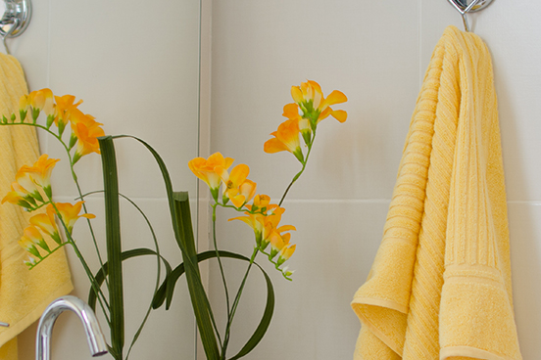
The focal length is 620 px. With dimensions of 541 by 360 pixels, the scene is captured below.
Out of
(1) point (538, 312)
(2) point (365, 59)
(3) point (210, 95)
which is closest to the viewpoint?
(1) point (538, 312)

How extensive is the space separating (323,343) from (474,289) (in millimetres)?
358

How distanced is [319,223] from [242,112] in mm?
284

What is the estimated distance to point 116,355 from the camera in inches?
40.3

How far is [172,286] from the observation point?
3.30 ft

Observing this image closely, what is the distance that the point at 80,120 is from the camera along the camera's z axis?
988 millimetres

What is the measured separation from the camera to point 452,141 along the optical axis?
2.62 feet

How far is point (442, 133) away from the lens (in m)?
0.81

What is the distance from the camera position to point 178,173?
117cm

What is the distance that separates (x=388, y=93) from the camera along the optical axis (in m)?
0.96

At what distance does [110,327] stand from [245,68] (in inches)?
21.1

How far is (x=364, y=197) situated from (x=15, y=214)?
0.53 meters

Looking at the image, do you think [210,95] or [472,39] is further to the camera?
[210,95]

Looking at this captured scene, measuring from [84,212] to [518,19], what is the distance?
2.32 feet

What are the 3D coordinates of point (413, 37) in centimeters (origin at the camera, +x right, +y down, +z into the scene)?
(21, -21, 94)

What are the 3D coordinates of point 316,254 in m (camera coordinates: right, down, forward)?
(0.08, 0.13, 1.04)

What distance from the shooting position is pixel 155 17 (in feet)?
3.81

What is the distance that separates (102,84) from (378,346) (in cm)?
62

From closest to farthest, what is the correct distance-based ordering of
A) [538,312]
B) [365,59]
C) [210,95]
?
[538,312] < [365,59] < [210,95]

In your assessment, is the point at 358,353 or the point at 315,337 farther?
the point at 315,337

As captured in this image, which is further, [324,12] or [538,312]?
[324,12]

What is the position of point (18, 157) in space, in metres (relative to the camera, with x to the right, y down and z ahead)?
(-0.38, -0.03, 0.92)

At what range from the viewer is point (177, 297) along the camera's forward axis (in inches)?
45.0
